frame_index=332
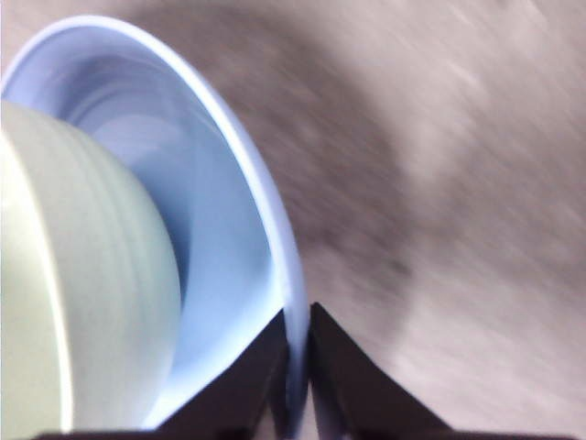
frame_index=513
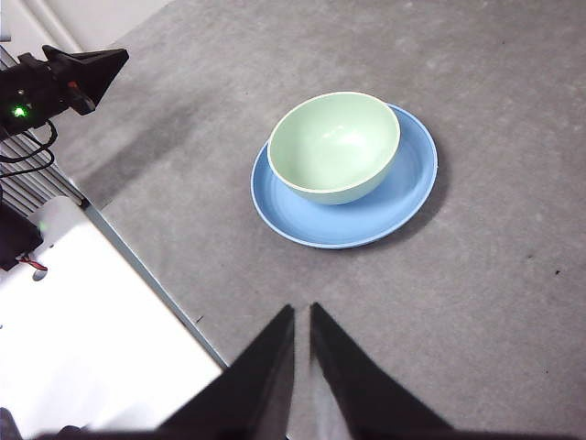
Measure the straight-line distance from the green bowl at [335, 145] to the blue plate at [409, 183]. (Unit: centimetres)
9.6 centimeters.
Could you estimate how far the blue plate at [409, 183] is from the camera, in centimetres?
42.4 centimeters.
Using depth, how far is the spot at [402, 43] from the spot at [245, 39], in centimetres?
24.6 centimeters.
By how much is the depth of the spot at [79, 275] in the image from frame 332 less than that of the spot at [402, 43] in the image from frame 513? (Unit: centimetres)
46.3 centimeters.
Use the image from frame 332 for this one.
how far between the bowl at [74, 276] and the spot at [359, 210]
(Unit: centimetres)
8.3 centimeters.
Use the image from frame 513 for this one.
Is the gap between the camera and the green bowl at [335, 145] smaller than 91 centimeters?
Yes.
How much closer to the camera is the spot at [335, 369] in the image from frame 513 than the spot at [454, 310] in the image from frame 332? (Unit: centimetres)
4.2 centimeters.
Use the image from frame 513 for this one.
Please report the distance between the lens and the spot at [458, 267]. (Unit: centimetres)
37.3 centimeters.
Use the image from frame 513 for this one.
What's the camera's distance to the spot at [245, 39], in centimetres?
64.8 centimeters.
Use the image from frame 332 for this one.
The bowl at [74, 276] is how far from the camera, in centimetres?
9.2 centimeters.
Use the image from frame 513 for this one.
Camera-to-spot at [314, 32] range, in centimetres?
61.5 centimeters.
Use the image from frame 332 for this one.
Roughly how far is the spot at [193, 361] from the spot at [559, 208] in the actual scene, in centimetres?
12.7 centimeters.
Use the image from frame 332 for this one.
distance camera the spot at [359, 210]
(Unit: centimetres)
13.4 centimeters.
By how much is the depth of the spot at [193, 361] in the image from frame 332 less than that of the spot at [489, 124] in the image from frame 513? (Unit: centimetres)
30.2 centimeters.
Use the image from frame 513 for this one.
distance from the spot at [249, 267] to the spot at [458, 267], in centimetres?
20.3 centimeters.
